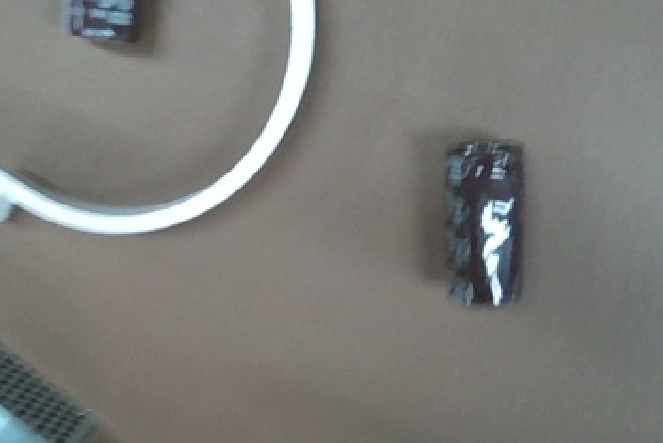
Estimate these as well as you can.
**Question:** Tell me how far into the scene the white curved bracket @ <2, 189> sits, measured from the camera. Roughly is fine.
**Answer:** ~0.30 meters.

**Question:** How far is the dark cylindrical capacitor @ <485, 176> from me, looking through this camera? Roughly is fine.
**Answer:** ~0.28 meters.

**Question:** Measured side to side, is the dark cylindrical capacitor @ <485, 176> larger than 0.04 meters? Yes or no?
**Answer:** No.

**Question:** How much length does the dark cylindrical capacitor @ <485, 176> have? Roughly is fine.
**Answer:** ~0.06 meters.

